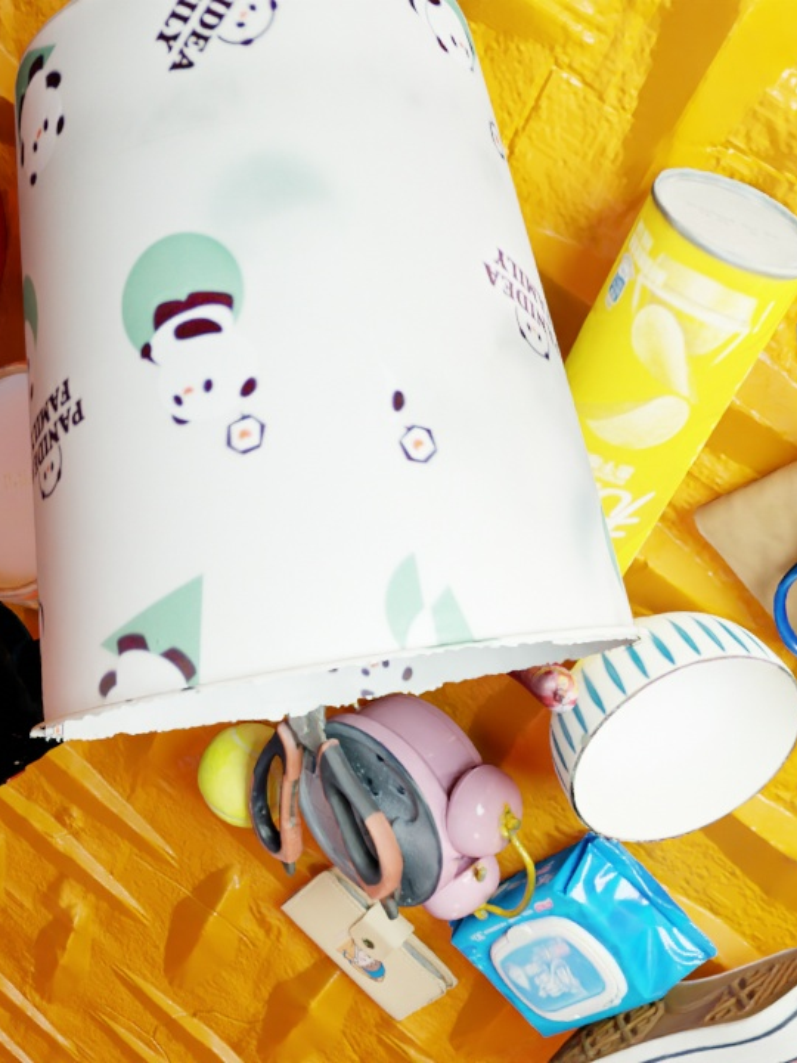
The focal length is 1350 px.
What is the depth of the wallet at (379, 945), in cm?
92.1
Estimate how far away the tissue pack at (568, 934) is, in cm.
78.1
